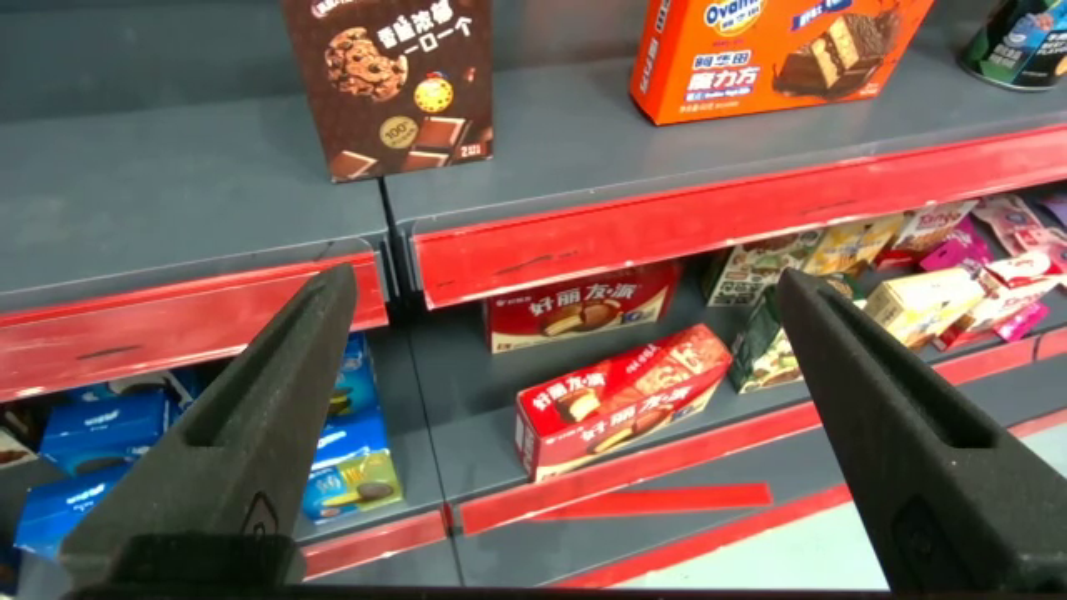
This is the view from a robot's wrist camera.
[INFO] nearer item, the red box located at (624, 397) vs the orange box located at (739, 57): The orange box.
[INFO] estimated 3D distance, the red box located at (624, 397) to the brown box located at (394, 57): 414mm.
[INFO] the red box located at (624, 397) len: 253mm.
